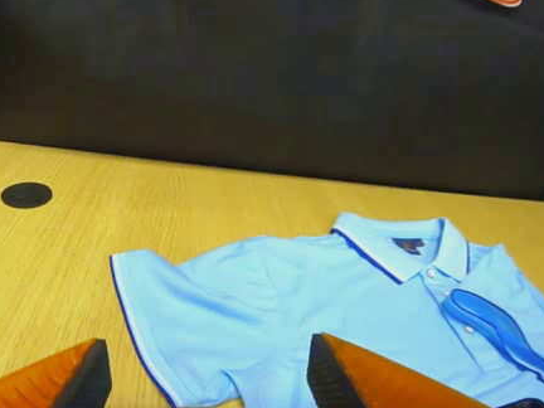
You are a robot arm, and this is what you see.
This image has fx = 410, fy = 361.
Determine the distance from the collar at column 406, row 244 to the light blue polo shirt at column 406, row 343. In centimetres, please. No need to be exact. Leave out the unit. 17
Depth to the collar at column 406, row 244, please. In centimetres, please. No need to be exact. Leave out the unit. 42
Can you tell if point column 110, row 224 is more than 23 cm away from the camera? yep
If I'm looking through this camera, how far away is the light blue polo shirt at column 406, row 343 (centimetres)? No need to be exact. Leave out the unit. 28
Range to point column 18, row 234 (centimetres)? No need to be exact. Leave out the unit. 30
Guess how far point column 525, row 246 is from the lens. In centimetres, please. No need to be exact. Leave out the unit. 50
